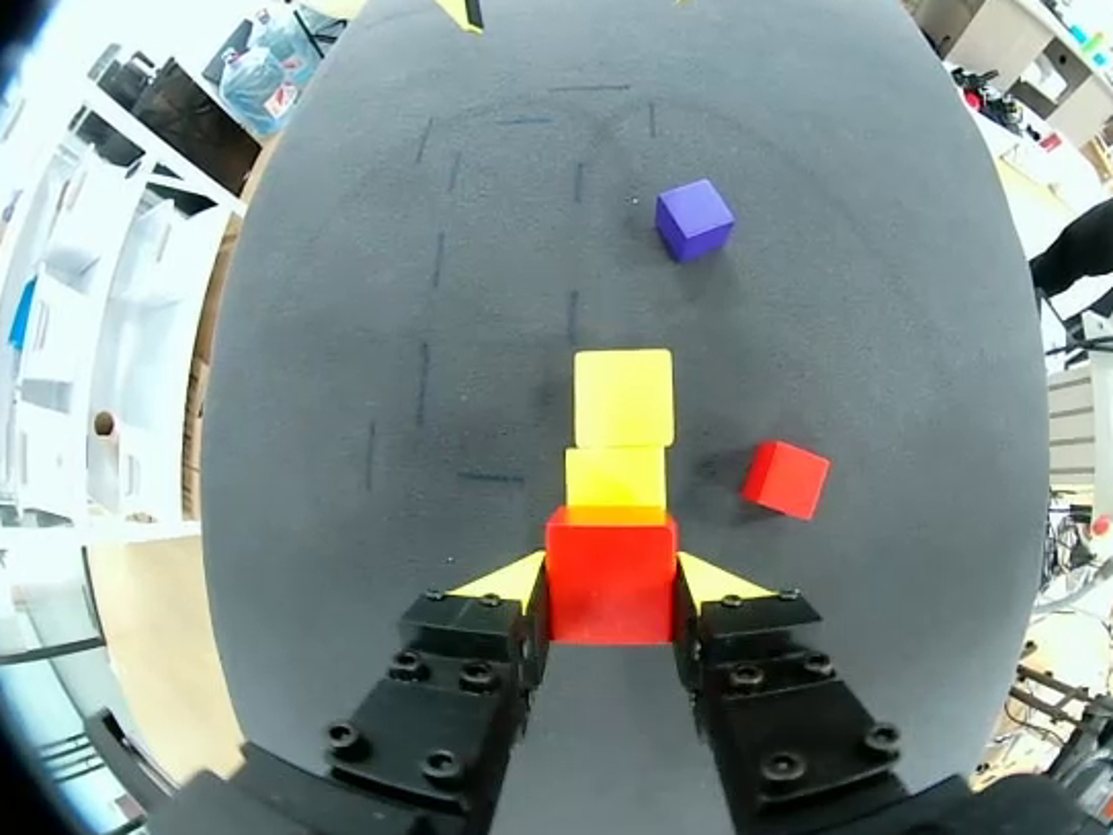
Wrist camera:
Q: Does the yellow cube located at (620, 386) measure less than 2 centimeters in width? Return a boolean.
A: False
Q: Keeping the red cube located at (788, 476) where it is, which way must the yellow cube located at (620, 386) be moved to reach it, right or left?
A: Right.
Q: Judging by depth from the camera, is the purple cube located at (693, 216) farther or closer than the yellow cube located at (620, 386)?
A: Farther.
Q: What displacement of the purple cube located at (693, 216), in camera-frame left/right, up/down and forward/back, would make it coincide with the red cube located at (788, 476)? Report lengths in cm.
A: Right by 4.0 centimeters, down by 13.1 centimeters, back by 1.9 centimeters.
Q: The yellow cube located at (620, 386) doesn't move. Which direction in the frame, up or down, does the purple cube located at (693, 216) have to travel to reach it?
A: Down.
